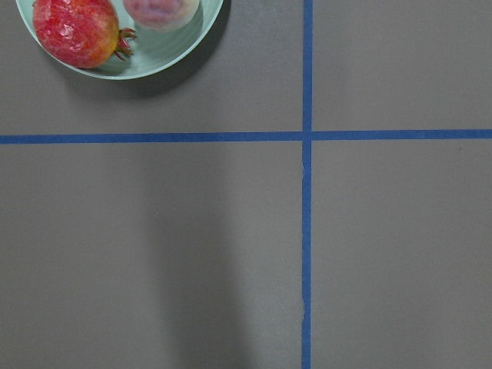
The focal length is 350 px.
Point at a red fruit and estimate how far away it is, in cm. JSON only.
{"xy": [74, 33], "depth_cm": 33.3}
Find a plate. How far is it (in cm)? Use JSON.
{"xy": [146, 61], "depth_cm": 38.3}
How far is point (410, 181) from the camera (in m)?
0.389
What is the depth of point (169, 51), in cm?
38.2
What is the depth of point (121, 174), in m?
0.404
